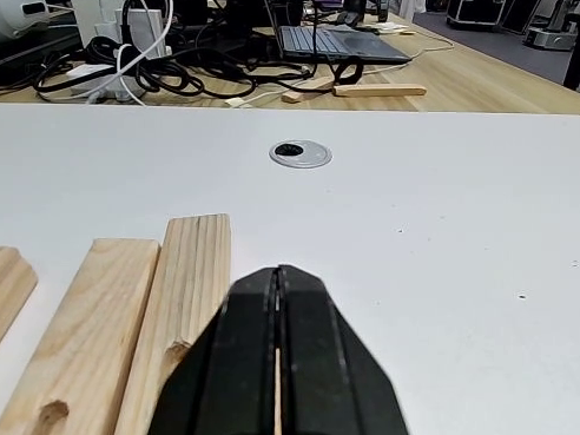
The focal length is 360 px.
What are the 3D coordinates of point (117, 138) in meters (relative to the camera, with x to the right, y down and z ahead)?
(-0.166, -0.075, 0.347)

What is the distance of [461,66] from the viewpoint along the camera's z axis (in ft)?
2.246

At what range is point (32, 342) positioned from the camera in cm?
15.5

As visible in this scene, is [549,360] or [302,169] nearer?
[549,360]

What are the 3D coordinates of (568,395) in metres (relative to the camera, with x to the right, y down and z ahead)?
(0.117, 0.075, 0.147)

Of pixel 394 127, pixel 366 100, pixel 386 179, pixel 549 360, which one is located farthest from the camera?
pixel 366 100

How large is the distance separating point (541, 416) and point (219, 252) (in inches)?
6.15

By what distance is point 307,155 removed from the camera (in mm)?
335

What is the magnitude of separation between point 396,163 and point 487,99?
28.1cm

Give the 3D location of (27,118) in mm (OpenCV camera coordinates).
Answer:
(-278, -104, 381)

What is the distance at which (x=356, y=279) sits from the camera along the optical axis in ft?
0.657

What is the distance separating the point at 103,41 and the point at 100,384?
464 millimetres

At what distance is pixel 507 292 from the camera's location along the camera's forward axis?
197 mm

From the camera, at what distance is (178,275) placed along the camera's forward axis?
0.554ft

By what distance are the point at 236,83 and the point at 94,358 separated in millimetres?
502

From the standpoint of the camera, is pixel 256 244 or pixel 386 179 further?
pixel 386 179

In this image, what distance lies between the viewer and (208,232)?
7.76 inches

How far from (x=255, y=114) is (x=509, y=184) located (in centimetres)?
26.2

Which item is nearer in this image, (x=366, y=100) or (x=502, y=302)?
(x=502, y=302)

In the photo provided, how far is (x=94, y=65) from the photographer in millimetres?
489

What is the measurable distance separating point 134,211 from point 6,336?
0.110 meters

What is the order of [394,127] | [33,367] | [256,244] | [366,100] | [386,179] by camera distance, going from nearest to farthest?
[33,367], [256,244], [386,179], [394,127], [366,100]

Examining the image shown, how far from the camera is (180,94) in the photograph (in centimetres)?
47.1
